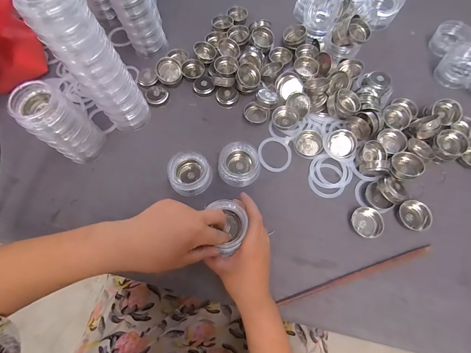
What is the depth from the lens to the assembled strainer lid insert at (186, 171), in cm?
39.6
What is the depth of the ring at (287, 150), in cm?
41.6
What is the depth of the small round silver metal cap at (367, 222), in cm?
37.8
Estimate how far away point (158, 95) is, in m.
0.462
